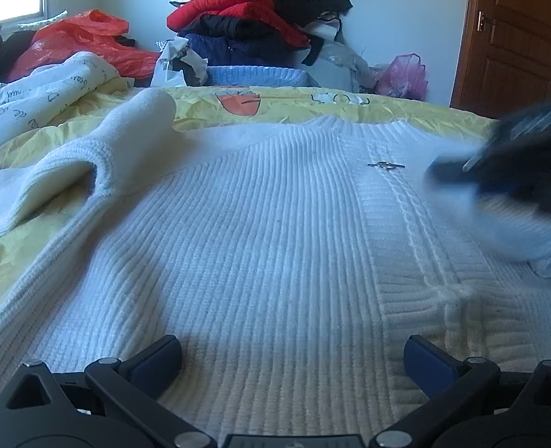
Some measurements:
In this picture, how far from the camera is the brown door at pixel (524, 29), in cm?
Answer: The depth is 152.4 cm.
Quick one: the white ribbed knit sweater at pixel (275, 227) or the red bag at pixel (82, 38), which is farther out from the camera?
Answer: The red bag is farther.
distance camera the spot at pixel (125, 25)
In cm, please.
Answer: Maybe 71.4 cm.
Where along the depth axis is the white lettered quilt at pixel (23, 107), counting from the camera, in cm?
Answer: Maybe 37.0 cm.
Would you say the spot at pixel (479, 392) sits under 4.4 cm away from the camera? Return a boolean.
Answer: false
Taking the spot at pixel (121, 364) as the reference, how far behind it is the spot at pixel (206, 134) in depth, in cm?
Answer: About 26.6 cm.
